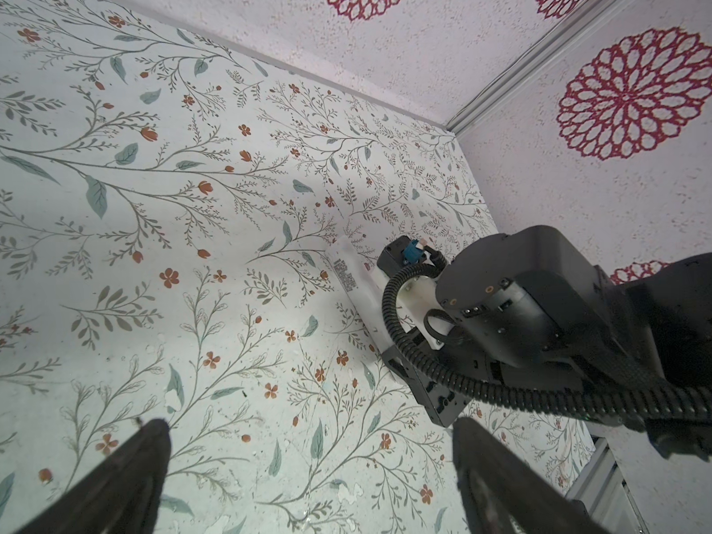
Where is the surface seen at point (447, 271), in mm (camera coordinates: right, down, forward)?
(58, 3, 210)

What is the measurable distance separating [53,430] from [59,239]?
0.133 m

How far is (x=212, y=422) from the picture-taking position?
236 millimetres

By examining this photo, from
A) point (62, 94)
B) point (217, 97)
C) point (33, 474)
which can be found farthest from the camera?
point (217, 97)

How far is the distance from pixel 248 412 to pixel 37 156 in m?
0.273

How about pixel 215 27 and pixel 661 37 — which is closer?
pixel 215 27

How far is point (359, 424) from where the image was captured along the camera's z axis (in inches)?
12.84

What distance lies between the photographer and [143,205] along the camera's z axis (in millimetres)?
258

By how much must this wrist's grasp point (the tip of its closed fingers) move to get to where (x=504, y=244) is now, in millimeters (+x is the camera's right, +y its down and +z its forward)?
(97, -62, 90)

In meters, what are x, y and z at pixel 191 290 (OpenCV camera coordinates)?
(-0.154, 0.021, 0.260)

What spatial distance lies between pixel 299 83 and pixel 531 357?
483 mm

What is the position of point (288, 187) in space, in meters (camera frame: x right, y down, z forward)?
(-0.092, -0.098, 0.383)

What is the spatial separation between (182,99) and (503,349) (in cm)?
39.5

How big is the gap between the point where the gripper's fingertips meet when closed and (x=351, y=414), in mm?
251

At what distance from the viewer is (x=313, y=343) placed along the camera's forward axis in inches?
12.79

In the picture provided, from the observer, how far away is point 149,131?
0.287m

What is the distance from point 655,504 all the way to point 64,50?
1.105 metres

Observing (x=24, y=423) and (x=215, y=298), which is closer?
(x=24, y=423)

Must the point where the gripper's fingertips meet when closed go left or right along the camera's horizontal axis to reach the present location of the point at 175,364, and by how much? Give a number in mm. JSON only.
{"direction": "left", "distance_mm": 137}

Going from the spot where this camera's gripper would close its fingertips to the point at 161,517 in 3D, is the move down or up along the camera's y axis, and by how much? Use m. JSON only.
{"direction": "down", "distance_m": 0.116}

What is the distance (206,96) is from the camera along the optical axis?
1.149 feet

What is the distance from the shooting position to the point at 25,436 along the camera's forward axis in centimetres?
16.4

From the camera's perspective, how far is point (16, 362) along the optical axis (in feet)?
0.560

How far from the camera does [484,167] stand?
82.2 centimetres

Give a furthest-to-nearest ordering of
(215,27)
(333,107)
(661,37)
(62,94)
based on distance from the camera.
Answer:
(661,37) → (333,107) → (215,27) → (62,94)

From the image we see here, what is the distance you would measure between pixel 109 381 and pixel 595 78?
0.908 m

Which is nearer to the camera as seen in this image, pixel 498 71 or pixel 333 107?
pixel 333 107
